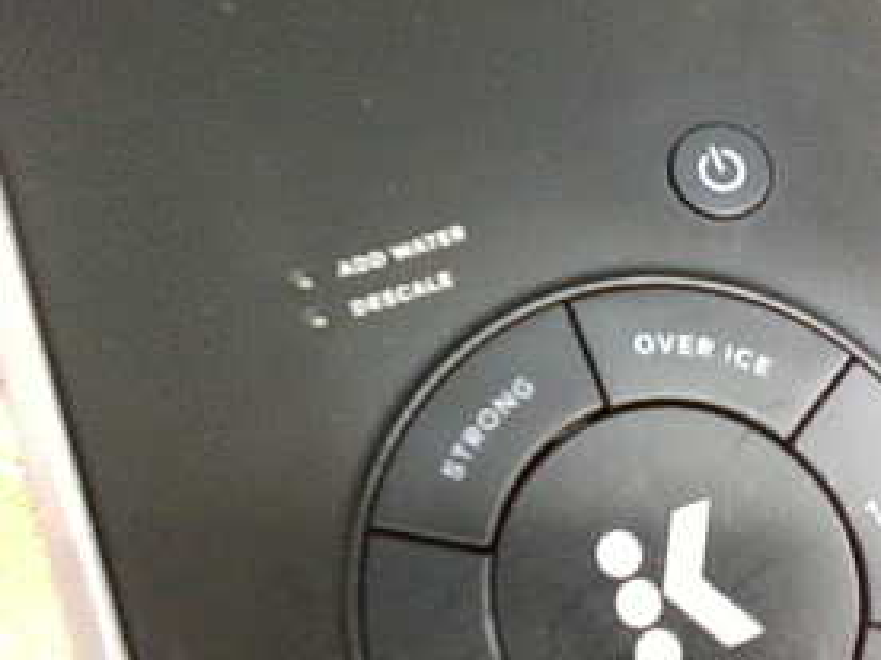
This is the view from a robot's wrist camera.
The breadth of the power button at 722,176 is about 12 millimetres.
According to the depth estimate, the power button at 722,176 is 115 millimetres from the camera.
